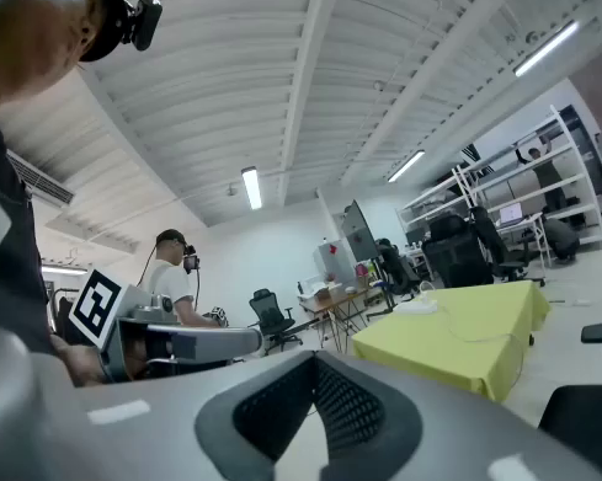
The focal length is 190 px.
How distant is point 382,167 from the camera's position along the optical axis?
412.7 cm

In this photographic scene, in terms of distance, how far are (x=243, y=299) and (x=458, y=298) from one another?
3494 millimetres

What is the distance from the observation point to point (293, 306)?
356.9cm

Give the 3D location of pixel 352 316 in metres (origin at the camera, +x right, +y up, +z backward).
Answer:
(0.964, -1.434, -3.219)

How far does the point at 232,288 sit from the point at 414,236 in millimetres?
4051

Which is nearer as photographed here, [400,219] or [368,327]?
[368,327]

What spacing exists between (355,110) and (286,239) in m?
2.63

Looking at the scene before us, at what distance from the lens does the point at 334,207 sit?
4125 millimetres

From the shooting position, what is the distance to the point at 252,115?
186.6cm

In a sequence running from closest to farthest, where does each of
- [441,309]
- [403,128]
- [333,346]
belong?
[441,309]
[333,346]
[403,128]

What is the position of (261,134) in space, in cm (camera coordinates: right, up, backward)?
(-50.6, 133.2, -219.6)

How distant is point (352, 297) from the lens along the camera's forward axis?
1.72 meters

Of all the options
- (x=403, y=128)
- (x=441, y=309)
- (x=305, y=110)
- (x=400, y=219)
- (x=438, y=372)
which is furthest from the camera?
(x=400, y=219)

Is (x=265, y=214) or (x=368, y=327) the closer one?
(x=368, y=327)

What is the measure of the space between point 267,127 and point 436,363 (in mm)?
2576

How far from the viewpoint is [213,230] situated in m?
3.72

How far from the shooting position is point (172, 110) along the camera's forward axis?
4.644ft

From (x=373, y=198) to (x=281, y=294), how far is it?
322.9cm

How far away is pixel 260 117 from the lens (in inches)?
76.21

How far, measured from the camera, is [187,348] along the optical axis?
134 millimetres

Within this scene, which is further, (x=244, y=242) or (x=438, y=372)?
(x=244, y=242)

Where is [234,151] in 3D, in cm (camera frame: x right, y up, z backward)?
(-88.2, 117.4, -232.0)

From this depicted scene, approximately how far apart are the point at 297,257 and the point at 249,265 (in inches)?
38.70
